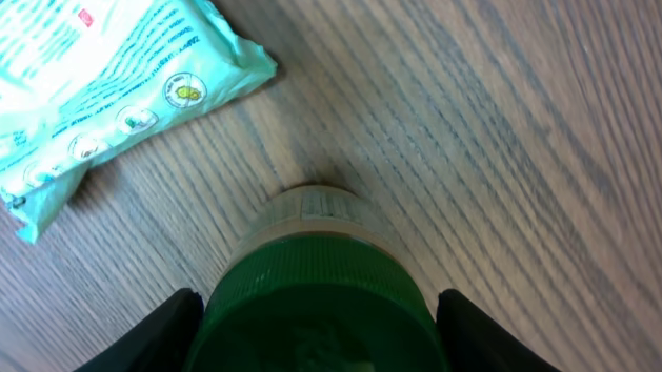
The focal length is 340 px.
Can you tell how far the spot at pixel 215,252 is from the camera in cm?
Its depth is about 16.0 cm.
Calculate the distance from the spot at pixel 572,39 to the spot at pixel 488,125. (Unit: cm)
~4.9 cm
I'm wondering how far the spot at pixel 625,25 is from the spot at pixel 215,252. (Unit: cm)
I'd say 20.7 cm.
Camera distance of the spot at pixel 572,39 in cm?
Looks like 14.5 cm.
What depth would a depth sensor at the camera report for the spot at pixel 286,95 in cm?
The spot at pixel 286,95 sits about 14.5 cm away.
How far from the camera would you say the spot at pixel 488,125 is in cm?
Roughly 15.2 cm from the viewpoint.
In this picture, how far from the camera is the spot at pixel 155,89 in cm?
10.9 cm or so.
Estimate the camera's range to the spot at pixel 546,114. (Unit: cm)
I'd estimate 15.2 cm.
